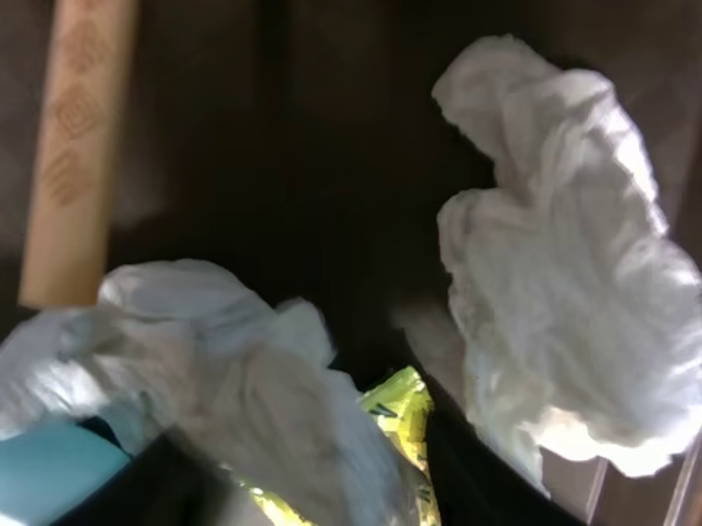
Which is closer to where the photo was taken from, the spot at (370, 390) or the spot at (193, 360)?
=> spot at (193, 360)
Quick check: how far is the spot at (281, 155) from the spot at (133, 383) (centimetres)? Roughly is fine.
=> 6
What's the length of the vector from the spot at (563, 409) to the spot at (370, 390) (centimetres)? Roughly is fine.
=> 4
